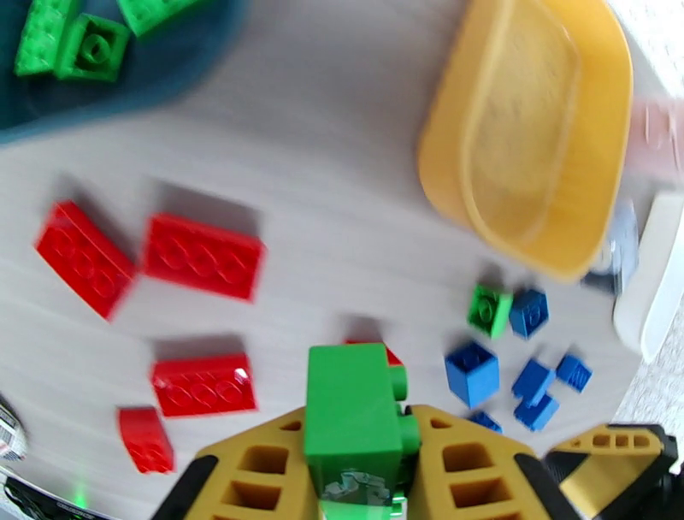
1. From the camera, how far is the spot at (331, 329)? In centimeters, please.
About 23.1 cm.
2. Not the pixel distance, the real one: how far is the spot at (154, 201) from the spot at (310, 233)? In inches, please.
roughly 3.7 in
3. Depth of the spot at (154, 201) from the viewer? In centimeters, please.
I'd estimate 17.4 cm.
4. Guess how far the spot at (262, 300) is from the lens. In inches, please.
It's about 8.3 in away.
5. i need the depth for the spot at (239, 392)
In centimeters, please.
It's roughly 19.5 cm from the lens.
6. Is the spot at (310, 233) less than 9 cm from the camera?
no
